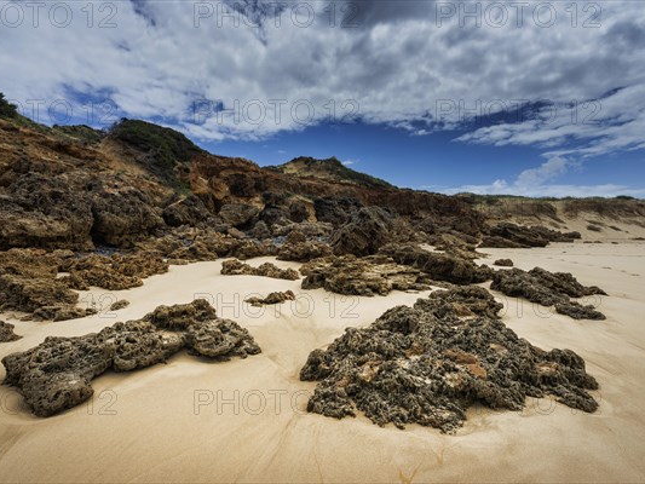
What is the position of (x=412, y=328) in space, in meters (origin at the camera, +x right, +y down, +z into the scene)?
(1.18, 1.14, 4.50)

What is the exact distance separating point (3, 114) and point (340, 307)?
30056mm

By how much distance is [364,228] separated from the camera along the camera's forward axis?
44.9 ft

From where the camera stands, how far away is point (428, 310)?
521 cm

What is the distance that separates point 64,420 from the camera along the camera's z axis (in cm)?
298

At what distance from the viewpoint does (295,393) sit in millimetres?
3604

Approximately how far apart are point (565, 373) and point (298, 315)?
12.9 feet

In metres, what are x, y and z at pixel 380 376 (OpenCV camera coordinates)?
(0.59, 1.39, 3.49)

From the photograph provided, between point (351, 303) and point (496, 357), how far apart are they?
3.39 metres

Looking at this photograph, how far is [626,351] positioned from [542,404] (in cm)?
273

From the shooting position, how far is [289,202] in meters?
28.3

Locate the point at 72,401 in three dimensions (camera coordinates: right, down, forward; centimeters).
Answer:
(-241, 153, 317)

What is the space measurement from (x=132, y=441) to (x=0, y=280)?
19.1 ft

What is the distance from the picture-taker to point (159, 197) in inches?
862

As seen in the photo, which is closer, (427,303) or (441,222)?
(427,303)

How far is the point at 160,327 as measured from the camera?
462 cm

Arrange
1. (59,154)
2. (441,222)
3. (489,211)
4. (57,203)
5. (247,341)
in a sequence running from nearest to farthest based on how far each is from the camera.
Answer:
1. (247,341)
2. (57,203)
3. (59,154)
4. (441,222)
5. (489,211)

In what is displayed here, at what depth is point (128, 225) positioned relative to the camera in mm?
13643

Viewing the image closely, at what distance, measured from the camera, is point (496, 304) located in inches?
251

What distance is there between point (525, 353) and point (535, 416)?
0.92 meters

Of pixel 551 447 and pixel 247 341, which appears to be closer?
pixel 551 447

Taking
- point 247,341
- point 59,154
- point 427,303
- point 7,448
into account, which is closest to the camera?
point 7,448

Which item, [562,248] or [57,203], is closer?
[57,203]
